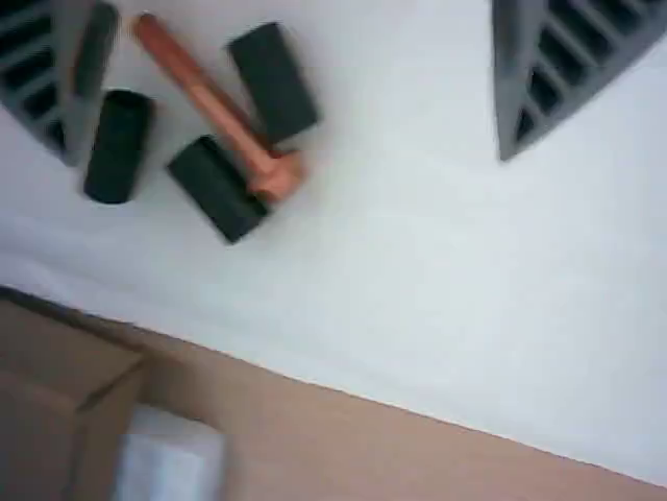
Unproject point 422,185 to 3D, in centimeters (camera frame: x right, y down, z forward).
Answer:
(4.5, -2.6, 21.1)

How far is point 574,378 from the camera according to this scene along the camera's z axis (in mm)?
231

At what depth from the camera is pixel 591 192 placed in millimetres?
208

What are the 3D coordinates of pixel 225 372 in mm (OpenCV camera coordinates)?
(-48, 63, 234)

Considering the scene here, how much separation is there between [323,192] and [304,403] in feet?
0.347

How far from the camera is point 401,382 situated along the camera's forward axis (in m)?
0.234

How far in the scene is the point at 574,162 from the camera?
205mm

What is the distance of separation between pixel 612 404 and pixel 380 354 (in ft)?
0.381

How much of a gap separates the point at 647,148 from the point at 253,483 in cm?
23.9

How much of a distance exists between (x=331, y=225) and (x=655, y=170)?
0.141m

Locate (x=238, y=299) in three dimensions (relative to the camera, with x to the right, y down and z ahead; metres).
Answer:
(-0.040, 0.026, 0.228)

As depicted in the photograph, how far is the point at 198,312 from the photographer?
9.07 inches

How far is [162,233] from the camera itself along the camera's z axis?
0.222m

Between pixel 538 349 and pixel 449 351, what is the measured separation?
0.042m

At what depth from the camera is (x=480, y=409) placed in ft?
0.776

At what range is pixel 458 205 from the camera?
213 mm

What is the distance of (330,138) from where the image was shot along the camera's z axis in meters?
0.206

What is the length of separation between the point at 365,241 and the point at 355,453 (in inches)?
4.30
